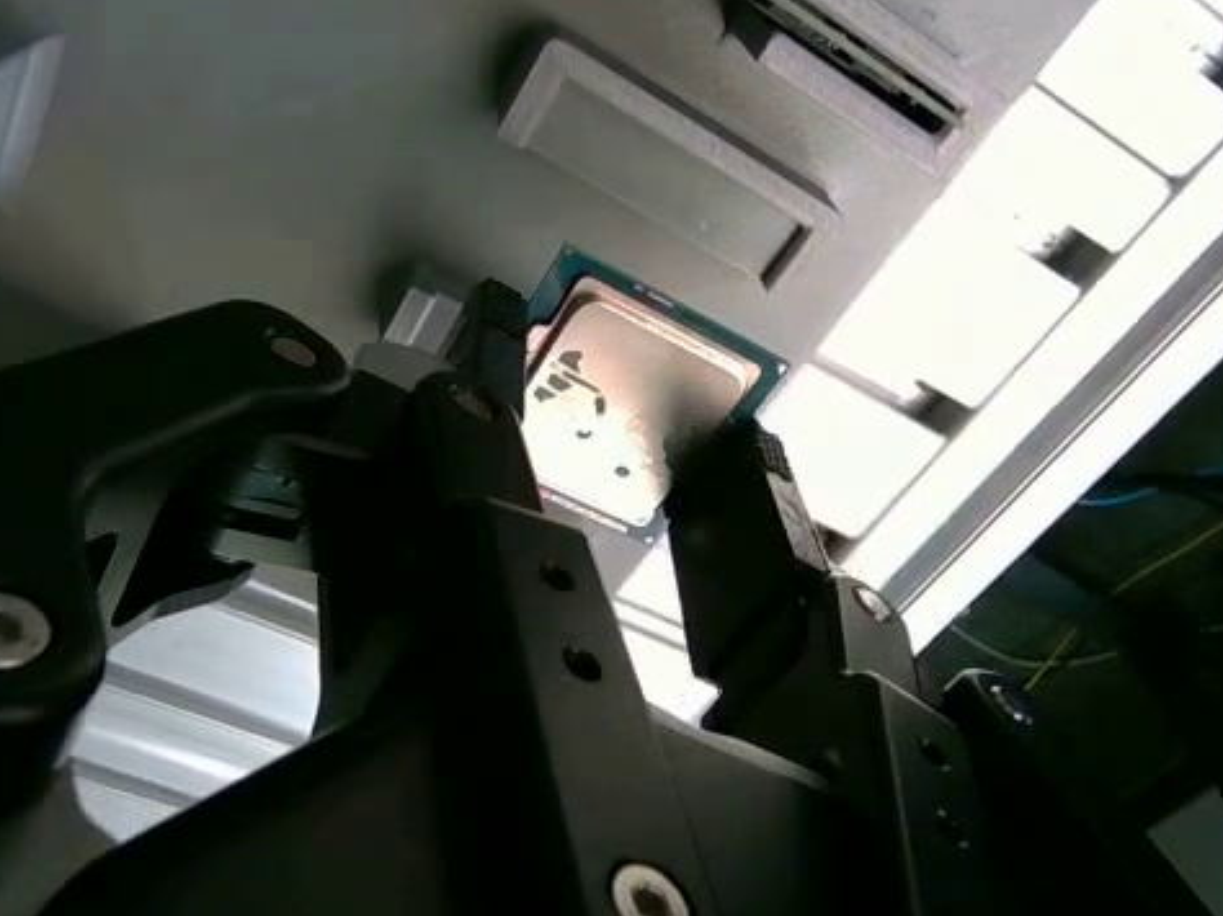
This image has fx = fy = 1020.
width (the grey holder block seen at (586, 114)) (centimetres) = 1.8
length of the grey holder block seen at (586, 114) (centimetres) = 5.5
